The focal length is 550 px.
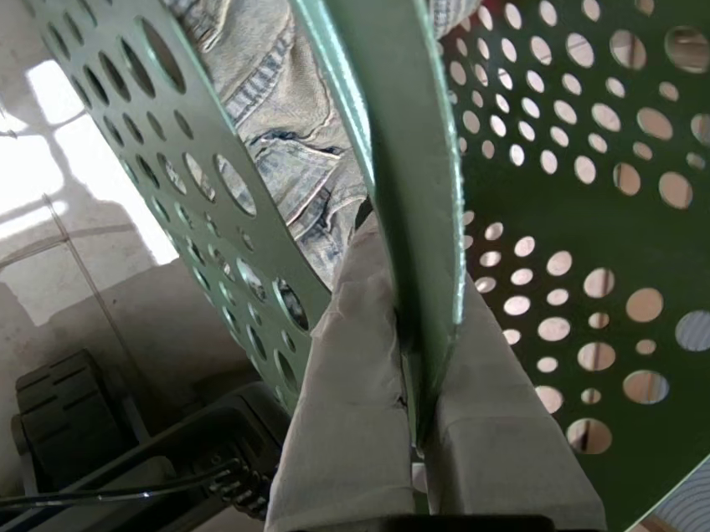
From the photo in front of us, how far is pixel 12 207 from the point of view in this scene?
0.416 meters

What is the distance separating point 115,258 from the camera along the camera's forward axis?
0.478 metres

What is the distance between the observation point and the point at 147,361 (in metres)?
0.523

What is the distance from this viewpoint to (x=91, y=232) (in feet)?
1.505

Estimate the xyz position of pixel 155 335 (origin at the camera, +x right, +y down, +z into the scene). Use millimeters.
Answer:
(-194, 67, 524)

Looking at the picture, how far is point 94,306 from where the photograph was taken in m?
0.479

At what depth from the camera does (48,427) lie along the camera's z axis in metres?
0.368

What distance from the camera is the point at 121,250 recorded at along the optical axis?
1.575 feet

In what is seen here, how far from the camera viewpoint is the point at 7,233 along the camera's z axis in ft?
1.375

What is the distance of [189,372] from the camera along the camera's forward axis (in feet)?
1.804

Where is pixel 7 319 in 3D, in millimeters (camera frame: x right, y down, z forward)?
(-283, 44, 437)

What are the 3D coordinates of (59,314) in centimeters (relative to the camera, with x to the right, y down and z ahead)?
(-25.4, 4.1, 46.1)
